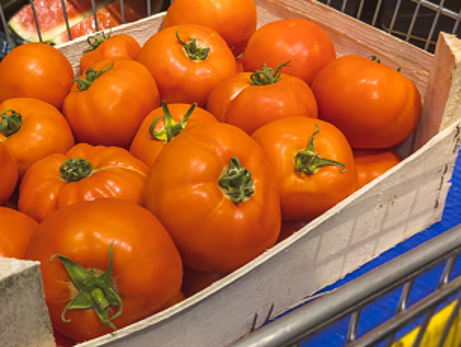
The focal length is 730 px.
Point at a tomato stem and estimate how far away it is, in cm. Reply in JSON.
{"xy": [92, 290], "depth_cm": 43.6}
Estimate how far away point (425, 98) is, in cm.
56.4
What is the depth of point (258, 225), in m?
0.46
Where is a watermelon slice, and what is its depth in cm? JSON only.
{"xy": [56, 8], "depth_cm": 118.5}
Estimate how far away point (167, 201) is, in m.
0.47
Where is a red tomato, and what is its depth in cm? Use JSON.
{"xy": [104, 266], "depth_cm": 43.7}
